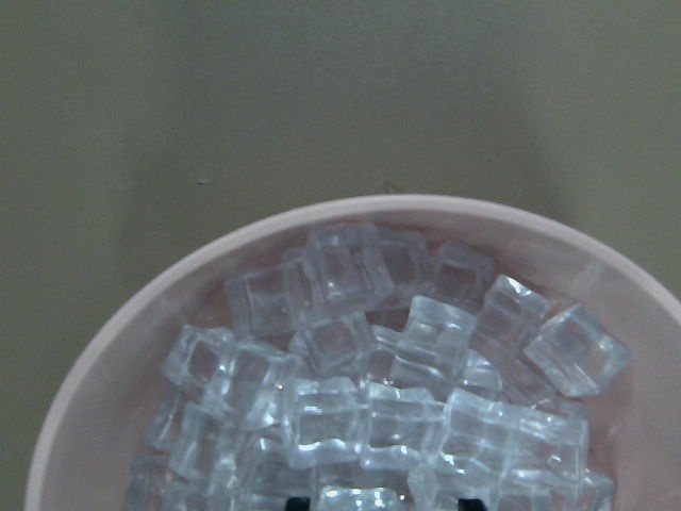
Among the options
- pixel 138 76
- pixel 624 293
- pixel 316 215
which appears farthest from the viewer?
pixel 138 76

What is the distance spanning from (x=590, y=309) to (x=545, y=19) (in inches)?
4.94

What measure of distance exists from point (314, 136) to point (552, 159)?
0.105m

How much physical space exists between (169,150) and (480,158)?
0.135 meters

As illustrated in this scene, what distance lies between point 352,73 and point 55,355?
0.185 m

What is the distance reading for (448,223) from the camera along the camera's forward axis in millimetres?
165

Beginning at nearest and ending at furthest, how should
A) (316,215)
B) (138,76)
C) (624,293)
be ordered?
(624,293) → (316,215) → (138,76)

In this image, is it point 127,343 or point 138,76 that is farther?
point 138,76

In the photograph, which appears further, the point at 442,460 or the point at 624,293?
the point at 442,460

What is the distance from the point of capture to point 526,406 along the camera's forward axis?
17.5 cm

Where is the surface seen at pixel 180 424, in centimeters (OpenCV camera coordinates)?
(-5.7, 6.0, 17.4)

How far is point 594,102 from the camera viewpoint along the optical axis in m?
0.213

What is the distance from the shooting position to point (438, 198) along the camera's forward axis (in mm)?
216

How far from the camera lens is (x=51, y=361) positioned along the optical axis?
0.227 metres

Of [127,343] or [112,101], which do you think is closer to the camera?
[127,343]

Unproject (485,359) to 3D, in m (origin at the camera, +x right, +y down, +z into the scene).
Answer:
(0.050, 0.037, 0.173)

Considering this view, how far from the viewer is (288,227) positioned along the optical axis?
15.9 cm

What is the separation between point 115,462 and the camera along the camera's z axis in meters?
0.166

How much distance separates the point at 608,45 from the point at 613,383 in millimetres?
140

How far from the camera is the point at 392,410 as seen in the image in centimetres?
16.6

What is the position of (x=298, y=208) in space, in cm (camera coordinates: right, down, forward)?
(-1.9, -2.0, 21.7)

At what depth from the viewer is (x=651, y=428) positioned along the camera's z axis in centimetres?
16.3

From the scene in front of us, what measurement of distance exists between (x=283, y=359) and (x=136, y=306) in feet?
0.164
